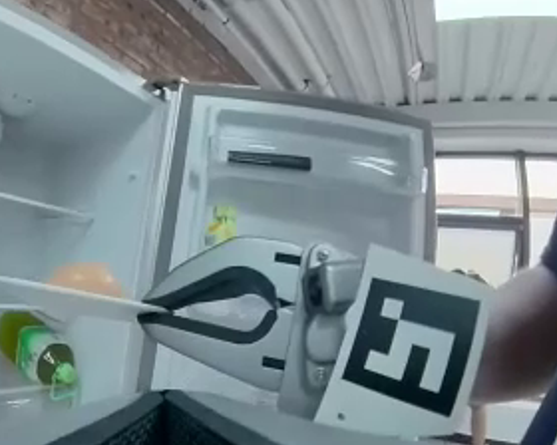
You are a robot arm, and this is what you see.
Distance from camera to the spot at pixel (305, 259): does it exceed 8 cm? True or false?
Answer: True.
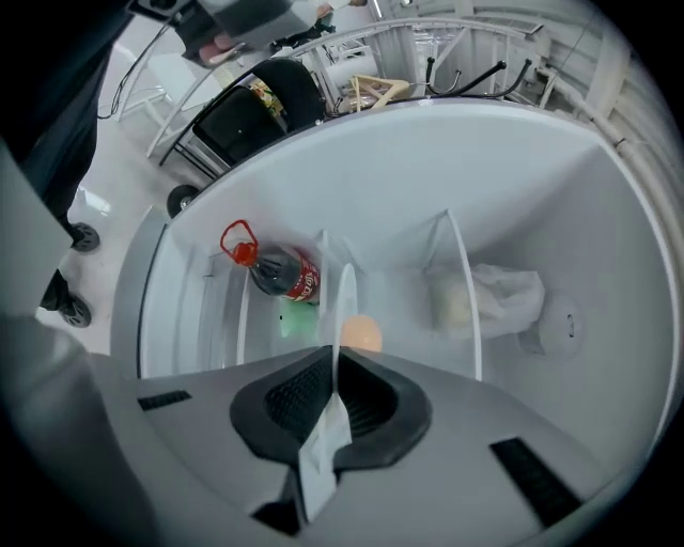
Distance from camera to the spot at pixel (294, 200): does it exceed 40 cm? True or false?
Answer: False.
